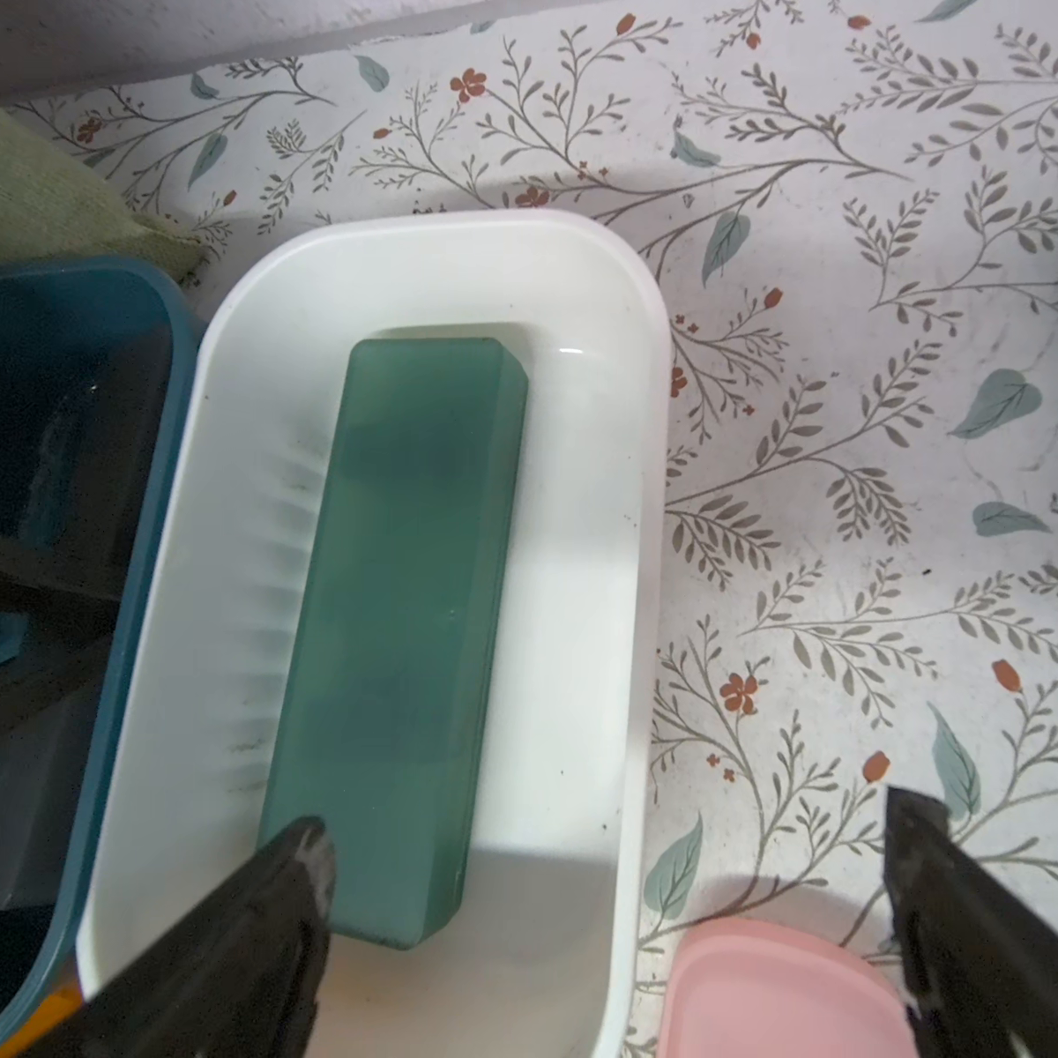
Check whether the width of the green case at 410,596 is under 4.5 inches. yep
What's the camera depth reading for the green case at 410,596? 8.3 inches
